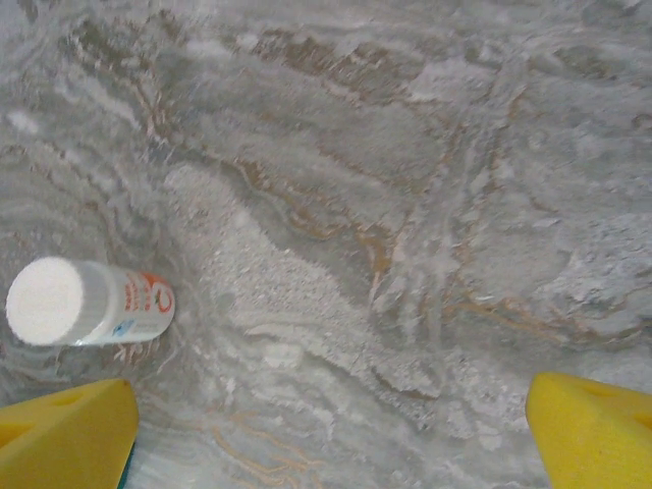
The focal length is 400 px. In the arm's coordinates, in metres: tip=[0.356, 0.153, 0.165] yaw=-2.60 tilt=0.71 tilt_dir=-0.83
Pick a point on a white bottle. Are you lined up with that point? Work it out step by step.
White bottle: at (64, 301)
Going straight down, the gripper lands at: (372, 365)
Error right in the picture ≈ -0.133 m
Error up in the picture ≈ 0.032 m
Picture right, in the arm's axes = (cos(yaw), sin(yaw)) = (cos(-2.60), sin(-2.60)) = (-0.857, -0.516)
Picture up, in the arm's axes = (-sin(yaw), cos(yaw)) = (0.516, -0.857)
Move = error right × picture right + error up × picture up = -0.133 × (-0.857, -0.516) + 0.032 × (0.516, -0.857) = (0.130, 0.041) m
Target = tip + move = (0.356, 0.153) + (0.130, 0.041) = (0.486, 0.194) m
Distance to move = √(0.130² + 0.041²) = 0.136 m
Lined up (within 0.02 m)? 0.136 ≥ 0.02, so no
